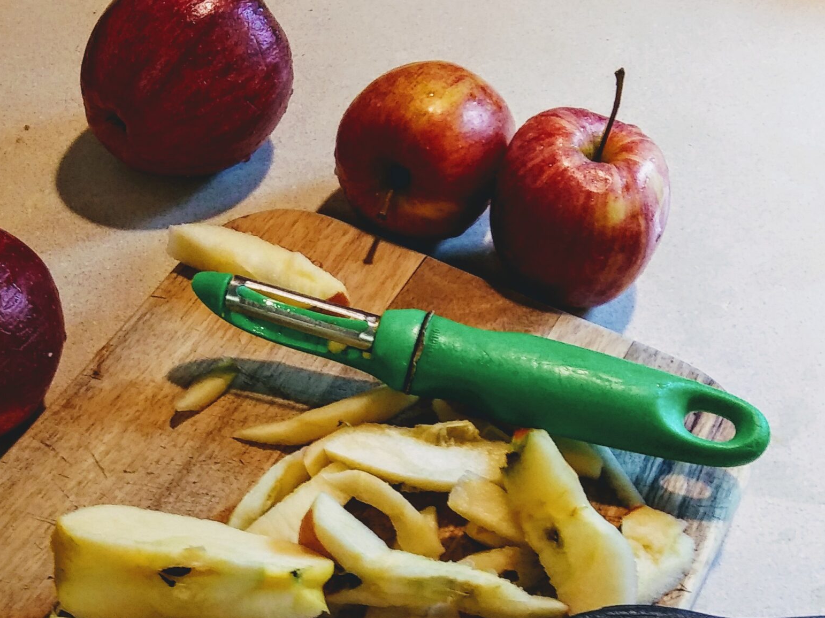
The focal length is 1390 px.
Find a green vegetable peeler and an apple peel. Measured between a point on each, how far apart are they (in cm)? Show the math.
Green vegetable peeler: pixel (495, 370), depth ≈ 38.8 cm
Apple peel: pixel (423, 574), depth ≈ 35.7 cm
Gap across the image ≈ 5.9 cm
Depth gap = 38.8 - 35.7 = 3.1 cm
Straight-line distance = sqrt(gap across the image^2 + depth gap^2) = sqrt(5.9^2 + 3.1^2) = 6.7 cm
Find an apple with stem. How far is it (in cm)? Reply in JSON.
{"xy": [579, 202], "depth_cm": 43.1}
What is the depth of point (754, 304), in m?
0.493
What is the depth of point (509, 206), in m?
0.446
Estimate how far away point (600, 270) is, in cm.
44.3
